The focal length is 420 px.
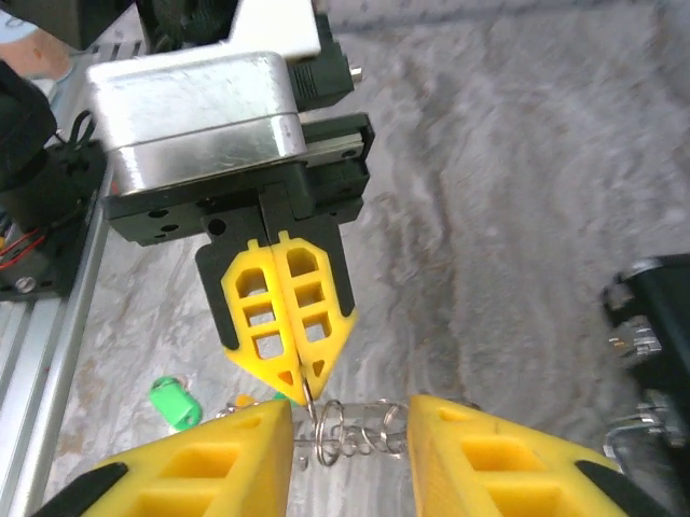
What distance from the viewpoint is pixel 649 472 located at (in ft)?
0.902

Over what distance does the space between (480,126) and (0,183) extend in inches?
17.84

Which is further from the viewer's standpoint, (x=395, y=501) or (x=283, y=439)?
(x=395, y=501)

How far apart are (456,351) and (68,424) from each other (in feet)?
0.979

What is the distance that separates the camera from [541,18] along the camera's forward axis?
57.9 cm

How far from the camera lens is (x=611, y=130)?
45.1 centimetres

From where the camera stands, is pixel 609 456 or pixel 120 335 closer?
pixel 609 456

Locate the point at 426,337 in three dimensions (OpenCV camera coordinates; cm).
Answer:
(6.3, 6.3, 33.5)

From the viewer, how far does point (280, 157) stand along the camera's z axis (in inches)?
3.72

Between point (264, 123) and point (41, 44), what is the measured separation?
0.605m

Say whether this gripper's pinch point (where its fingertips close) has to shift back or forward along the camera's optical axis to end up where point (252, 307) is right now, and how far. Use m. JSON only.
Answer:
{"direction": "forward", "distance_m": 0.057}

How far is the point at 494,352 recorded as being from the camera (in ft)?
1.066

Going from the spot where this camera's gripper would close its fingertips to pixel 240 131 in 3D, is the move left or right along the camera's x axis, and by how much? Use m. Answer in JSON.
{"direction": "left", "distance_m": 0.024}

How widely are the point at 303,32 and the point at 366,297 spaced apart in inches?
11.00

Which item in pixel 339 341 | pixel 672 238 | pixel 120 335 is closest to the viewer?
pixel 339 341

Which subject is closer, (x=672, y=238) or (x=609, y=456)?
(x=609, y=456)

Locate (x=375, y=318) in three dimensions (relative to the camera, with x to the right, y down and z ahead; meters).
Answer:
(0.024, 0.049, 0.346)

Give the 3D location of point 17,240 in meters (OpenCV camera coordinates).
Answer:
(-0.305, -0.017, 0.387)

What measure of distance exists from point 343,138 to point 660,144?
43.3 cm

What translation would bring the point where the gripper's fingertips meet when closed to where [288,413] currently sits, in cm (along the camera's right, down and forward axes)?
(-1.3, -0.4, -0.7)

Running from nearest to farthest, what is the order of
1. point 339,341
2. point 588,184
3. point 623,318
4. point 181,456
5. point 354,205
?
1. point 181,456
2. point 339,341
3. point 354,205
4. point 623,318
5. point 588,184

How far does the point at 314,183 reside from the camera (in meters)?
0.179

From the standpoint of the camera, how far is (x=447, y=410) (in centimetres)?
8.3

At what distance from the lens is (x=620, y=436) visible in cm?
28.7

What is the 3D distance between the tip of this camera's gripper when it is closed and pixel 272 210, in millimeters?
82

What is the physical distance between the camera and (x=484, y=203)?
40.6cm

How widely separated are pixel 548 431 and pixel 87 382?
1.140 feet
